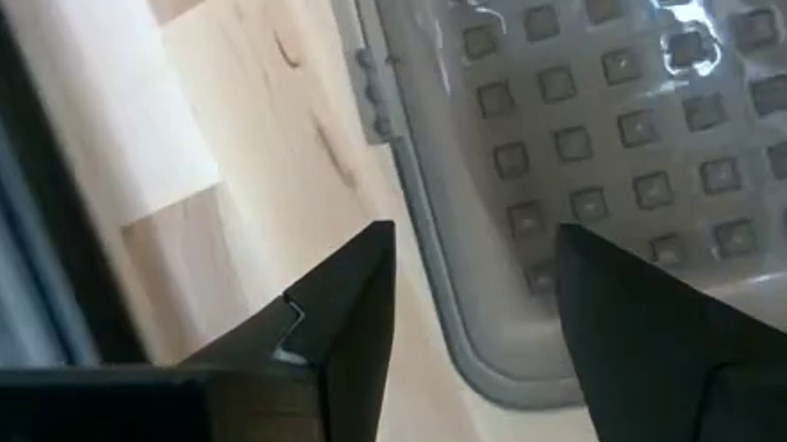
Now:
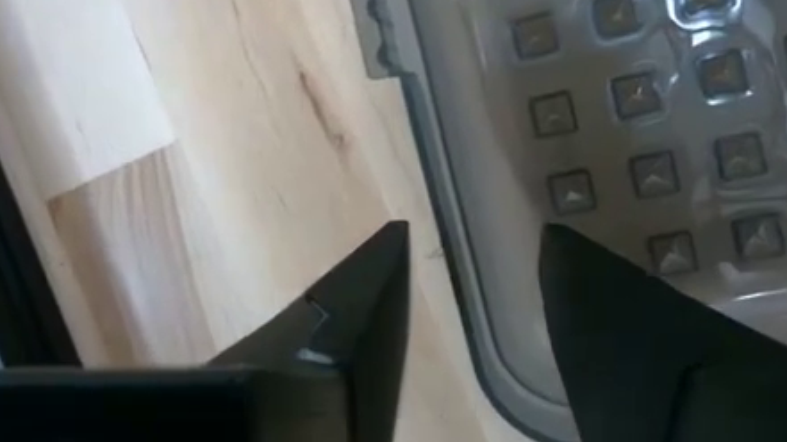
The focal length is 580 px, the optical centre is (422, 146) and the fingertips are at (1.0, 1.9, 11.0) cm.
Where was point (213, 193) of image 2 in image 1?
[252, 221]
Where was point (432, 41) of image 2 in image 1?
[417, 106]
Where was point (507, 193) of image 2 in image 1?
[477, 214]
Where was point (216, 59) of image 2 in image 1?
[253, 117]
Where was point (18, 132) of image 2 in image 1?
[98, 175]
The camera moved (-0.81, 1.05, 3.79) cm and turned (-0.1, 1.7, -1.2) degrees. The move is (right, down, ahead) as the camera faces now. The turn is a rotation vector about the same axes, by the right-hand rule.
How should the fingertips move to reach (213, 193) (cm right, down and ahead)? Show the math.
Match in image 1: (252, 221)
Lens distortion: small
Corrected for the turn = (252, 221) rotated by (0.1, -1.7, 1.2) degrees = (232, 217)
Shift in y = 217 - 193 = 24 px
Pixels from centre = 217 - 146 = 71 px
Depth = (focal length * move down - pixels from centre * move ahead) / shift = (580 * 1.05 - 71 * 3.79) / 24 = (609 - 269.09) / 24 = 339.91 / 24 = 14.2 cm
Right of the camera = (x - centre x) * depth / focal length = (213 - 422) * 14.2 / 580 = -5.1 cm
Down from the camera = (y - centre y) * depth / focal length = (193 - 146) * 14.2 / 580 = 1.2 cm
From the fingertips = (right, down, depth) - fingertips = (-5.1, 1.2, 14.2) - (1.0, 1.9, 11.0) = (-6.1, -0.7, 3.2) cm
If I closed now, would that point be between the fingertips? no
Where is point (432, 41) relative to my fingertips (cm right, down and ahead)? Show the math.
Match in image 1: (417, 106)
Lens distortion: small
Corrected for the turn = (417, 106) rotated by (0.1, -1.7, 1.2) degrees = (401, 105)
Shift in y = 105 - 41 = 64 px
Pixels from centre = 105 - 146 = -41 px
Depth = (focal length * move down - pixels from centre * move ahead) / shift = (580 * 1.05 - (-41) * 3.79) / 64 = (609 - (-155.39)) / 64 = 764.39 / 64 = 11.9 cm
Right of the camera = (x - centre x) * depth / focal length = (432 - 422) * 11.9 / 580 = 0.2 cm
Down from the camera = (y - centre y) * depth / focal length = (41 - 146) * 11.9 / 580 = -2.2 cm
From the fingertips = (right, down, depth) - fingertips = (0.2, -2.2, 11.9) - (1.0, 1.9, 11.0) = (-0.8, -4.1, 0.9) cm
If I closed now, would that point be between the fingertips? no
